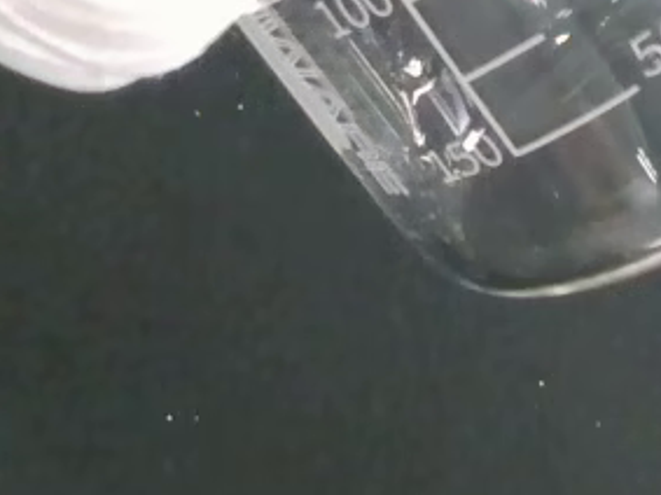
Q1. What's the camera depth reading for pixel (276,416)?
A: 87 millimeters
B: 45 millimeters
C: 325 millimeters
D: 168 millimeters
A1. C

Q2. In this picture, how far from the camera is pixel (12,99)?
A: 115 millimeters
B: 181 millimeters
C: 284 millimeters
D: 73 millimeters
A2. C

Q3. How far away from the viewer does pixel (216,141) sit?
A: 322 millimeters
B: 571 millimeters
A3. A

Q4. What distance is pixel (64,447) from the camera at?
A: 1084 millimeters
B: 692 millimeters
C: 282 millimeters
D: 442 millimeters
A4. C

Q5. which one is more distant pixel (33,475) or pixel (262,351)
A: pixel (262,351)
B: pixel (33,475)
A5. A

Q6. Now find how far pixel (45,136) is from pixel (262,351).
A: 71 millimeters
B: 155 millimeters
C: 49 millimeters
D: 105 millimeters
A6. A

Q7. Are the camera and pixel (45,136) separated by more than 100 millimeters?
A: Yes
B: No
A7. A

